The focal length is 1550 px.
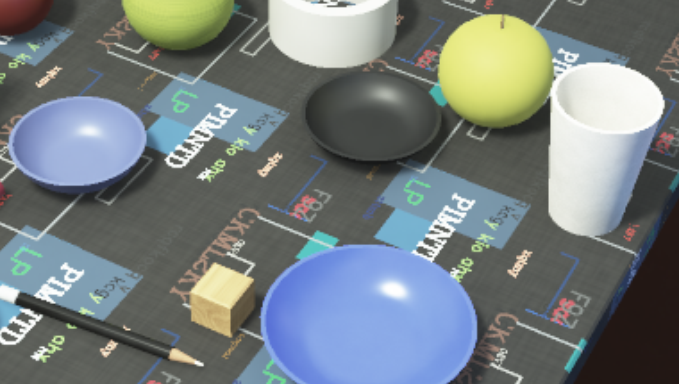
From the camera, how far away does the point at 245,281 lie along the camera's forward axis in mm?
955

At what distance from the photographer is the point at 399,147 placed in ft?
3.575

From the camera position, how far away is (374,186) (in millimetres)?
1065

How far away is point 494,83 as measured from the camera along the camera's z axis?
3.491ft

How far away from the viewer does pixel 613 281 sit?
1007 mm

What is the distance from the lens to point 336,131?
3.609ft
